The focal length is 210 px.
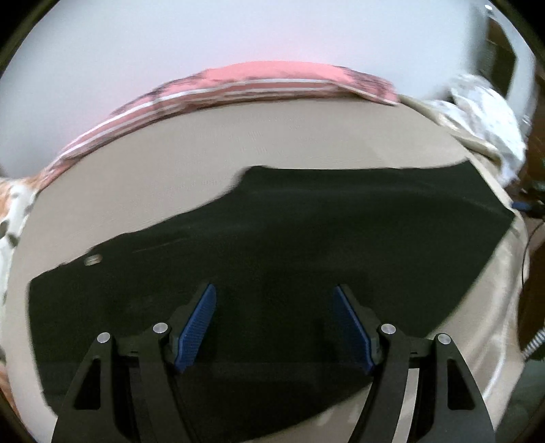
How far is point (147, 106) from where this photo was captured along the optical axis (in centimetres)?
31.7

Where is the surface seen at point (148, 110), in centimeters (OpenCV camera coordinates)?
(-25.5, -24.6, 32.4)

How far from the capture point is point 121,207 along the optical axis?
9.01 inches

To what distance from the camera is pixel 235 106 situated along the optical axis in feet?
1.278

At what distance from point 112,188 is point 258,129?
0.259m

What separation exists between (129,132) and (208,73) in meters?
0.214

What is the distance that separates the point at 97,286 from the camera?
0.128 m

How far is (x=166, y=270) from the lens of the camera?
0.147m

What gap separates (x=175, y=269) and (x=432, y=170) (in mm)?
410

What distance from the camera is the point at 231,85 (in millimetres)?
350

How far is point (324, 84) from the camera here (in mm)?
402

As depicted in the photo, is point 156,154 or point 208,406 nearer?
point 208,406

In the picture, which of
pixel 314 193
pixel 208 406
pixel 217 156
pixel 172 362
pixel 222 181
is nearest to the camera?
pixel 172 362

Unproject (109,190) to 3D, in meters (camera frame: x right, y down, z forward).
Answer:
(-0.253, -0.062, 0.248)

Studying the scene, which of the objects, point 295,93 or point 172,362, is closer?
point 172,362

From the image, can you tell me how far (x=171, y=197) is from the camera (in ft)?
0.778

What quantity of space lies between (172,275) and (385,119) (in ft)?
1.753
